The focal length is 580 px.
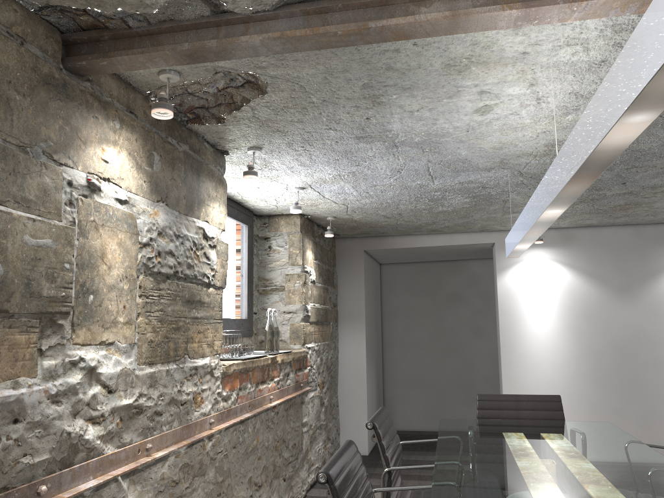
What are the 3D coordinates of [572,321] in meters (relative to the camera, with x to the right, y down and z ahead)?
(2.25, 0.68, 5.37)

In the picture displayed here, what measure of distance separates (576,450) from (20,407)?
83.3 inches

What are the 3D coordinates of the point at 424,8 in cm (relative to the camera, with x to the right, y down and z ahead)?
(26, -67, 160)

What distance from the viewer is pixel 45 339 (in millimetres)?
1645

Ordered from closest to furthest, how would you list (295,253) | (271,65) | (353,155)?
(271,65), (353,155), (295,253)

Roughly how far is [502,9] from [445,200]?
8.95ft

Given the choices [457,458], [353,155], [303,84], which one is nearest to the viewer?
[303,84]

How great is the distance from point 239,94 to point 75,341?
1.15 meters

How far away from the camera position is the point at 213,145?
2.88m

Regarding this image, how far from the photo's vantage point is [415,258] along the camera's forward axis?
6.71 meters

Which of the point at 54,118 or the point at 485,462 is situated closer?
the point at 54,118

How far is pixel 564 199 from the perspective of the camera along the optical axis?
5.88 ft

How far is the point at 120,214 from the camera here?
79.8 inches

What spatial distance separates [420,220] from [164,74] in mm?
3311

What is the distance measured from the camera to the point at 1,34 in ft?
4.98

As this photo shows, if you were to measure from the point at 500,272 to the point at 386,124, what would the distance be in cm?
336

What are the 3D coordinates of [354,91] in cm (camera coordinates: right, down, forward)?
(9, -61, 224)

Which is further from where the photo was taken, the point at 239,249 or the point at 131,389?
the point at 239,249

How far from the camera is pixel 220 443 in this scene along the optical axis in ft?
9.13

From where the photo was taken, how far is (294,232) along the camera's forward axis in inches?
181

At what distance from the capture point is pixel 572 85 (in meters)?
2.21

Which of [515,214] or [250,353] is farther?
[515,214]

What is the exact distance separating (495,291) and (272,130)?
377 centimetres
